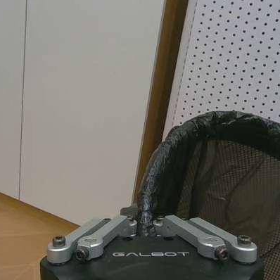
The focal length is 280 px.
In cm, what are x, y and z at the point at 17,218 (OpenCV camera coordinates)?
(-41.3, 26.6, 91.0)

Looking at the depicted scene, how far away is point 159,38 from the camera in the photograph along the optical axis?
62.0cm

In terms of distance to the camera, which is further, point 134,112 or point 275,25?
point 134,112

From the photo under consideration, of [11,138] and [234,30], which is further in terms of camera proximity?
[11,138]

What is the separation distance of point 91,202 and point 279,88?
53.4 cm

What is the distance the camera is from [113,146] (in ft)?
2.320

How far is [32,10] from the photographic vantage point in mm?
721

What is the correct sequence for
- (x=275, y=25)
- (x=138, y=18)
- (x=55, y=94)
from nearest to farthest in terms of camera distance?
(x=275, y=25) < (x=138, y=18) < (x=55, y=94)

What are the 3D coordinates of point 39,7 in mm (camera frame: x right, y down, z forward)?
(-259, -341, 711)

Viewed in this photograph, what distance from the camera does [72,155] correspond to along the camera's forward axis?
0.761 m

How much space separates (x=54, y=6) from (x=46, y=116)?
11.20 inches

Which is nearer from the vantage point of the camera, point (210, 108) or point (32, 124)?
point (210, 108)

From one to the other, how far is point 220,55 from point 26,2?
522 millimetres

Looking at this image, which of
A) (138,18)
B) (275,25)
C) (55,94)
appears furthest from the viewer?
(55,94)

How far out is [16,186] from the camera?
86.5 cm

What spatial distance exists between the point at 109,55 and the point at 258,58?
1.069 ft

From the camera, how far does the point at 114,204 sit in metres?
0.737

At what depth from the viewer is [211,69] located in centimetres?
57.2

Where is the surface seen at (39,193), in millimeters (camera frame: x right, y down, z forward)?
(-312, 164, 836)

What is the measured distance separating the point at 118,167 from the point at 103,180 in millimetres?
59

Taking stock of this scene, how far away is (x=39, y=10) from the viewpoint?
714 millimetres

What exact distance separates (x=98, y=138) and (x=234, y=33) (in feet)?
1.291

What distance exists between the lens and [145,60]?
25.05 inches
